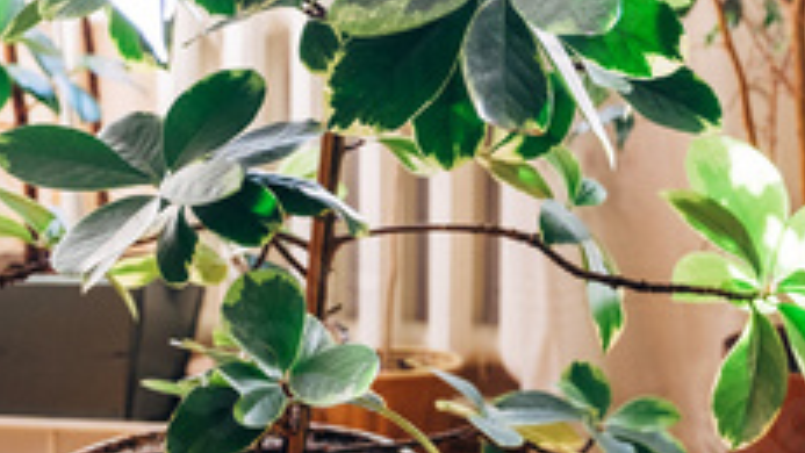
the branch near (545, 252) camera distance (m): 1.7
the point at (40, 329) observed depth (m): 2.8
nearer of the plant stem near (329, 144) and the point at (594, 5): point at (594, 5)
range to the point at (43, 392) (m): 2.8
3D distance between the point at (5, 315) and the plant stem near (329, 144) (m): 1.1
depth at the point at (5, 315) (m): 2.8
